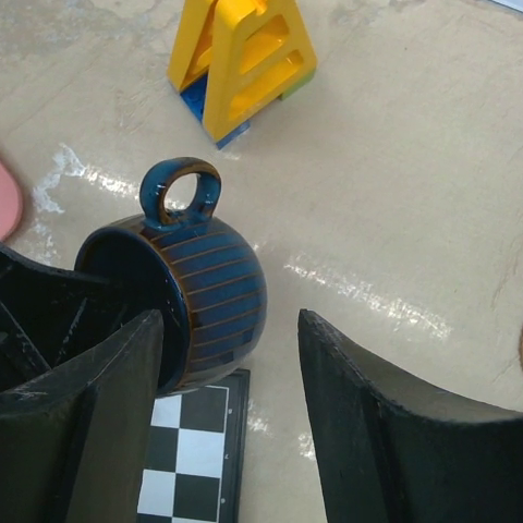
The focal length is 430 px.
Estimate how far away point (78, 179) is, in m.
0.36
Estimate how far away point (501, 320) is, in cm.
33.3
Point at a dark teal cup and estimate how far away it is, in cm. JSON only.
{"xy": [189, 266], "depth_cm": 16.9}
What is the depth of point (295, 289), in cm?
34.5
